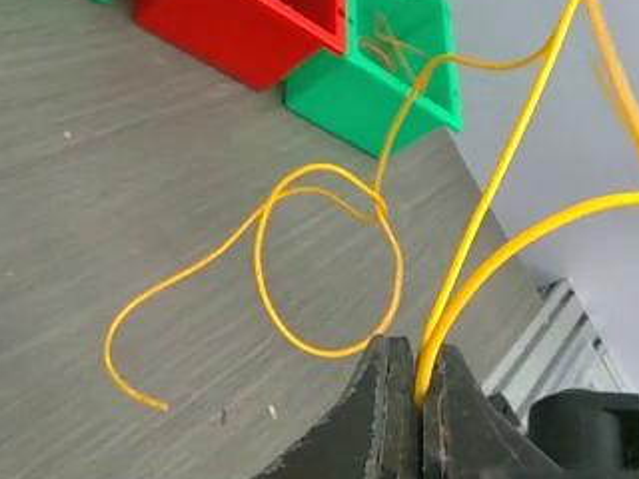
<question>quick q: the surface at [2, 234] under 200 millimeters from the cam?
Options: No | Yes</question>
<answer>No</answer>
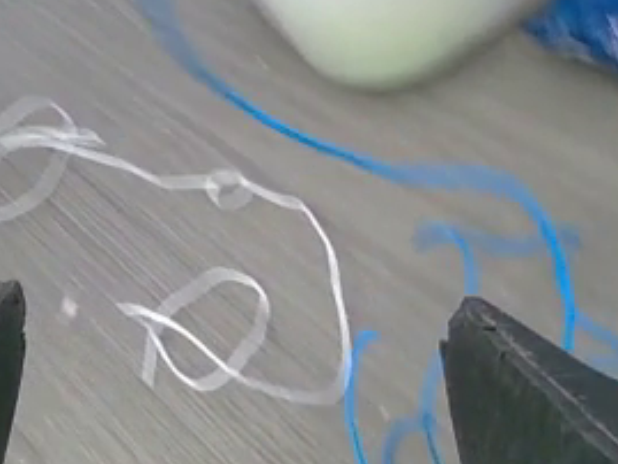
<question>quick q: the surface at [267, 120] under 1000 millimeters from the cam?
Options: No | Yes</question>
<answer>Yes</answer>
